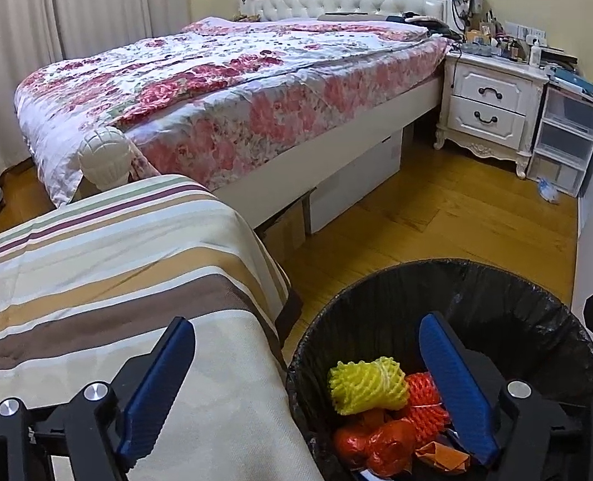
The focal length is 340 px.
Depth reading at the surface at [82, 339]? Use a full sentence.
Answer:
The distance from the camera to the surface at [82, 339] is 17.7 centimetres.
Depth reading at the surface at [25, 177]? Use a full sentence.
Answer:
Relative to the camera, the surface at [25, 177] sits at a depth of 192.5 centimetres.
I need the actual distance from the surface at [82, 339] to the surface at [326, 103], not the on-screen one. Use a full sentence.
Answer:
The surface at [82, 339] and the surface at [326, 103] are 86.9 centimetres apart.
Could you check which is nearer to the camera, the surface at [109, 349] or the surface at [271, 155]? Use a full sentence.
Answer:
The nearer to the camera, of the surface at [109, 349] and the surface at [271, 155], is the surface at [109, 349].
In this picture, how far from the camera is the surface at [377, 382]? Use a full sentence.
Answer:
From the viewpoint of this photo, the surface at [377, 382] is 26.0 centimetres away.
